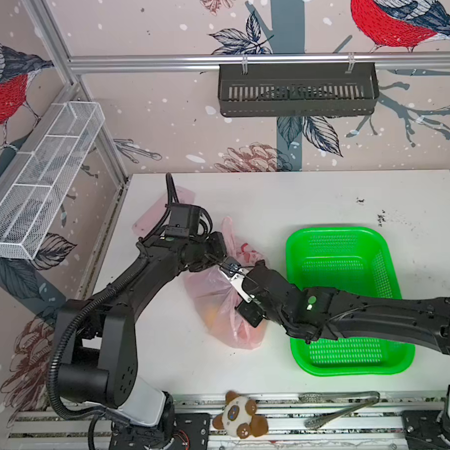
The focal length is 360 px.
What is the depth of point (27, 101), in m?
0.841
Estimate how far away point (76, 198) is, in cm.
103.4
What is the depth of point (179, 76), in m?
1.022
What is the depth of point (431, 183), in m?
1.232
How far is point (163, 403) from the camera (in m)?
0.652
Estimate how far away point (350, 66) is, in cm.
94.4
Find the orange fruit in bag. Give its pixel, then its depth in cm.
(210, 318), 85.9 cm
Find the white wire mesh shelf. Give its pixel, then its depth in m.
(17, 228), 0.714 m
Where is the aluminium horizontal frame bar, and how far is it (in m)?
(239, 59), 0.940 m
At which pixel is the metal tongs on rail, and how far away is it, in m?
(316, 397), 0.804 m
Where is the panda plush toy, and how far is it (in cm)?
(239, 417), 73.8 cm
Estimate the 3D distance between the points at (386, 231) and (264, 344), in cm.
50.8
